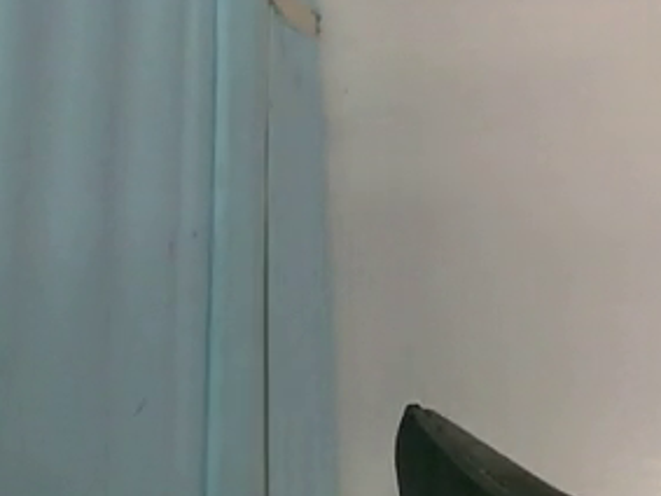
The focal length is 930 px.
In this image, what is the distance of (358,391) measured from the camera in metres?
0.35

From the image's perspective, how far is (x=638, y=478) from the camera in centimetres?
32.6

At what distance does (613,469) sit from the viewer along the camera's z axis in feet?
1.08

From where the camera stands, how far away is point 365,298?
1.203 feet

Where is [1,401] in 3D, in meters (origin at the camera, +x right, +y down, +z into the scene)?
(-0.058, 0.026, 0.156)

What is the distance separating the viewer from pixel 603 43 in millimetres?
396

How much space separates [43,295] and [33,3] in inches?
2.48

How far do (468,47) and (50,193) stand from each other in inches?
10.37

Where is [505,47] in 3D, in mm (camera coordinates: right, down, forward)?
(70, -82, 400)

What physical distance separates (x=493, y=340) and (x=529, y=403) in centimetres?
2.7

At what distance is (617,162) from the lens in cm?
37.2

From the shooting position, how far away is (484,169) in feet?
1.24

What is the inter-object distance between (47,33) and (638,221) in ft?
0.81

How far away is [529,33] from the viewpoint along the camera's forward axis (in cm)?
40.1

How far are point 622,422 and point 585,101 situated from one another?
0.421 ft

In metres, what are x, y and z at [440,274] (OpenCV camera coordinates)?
(0.041, 0.010, 0.365)

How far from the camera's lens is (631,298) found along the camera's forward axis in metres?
0.35

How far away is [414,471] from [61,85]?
0.10 metres
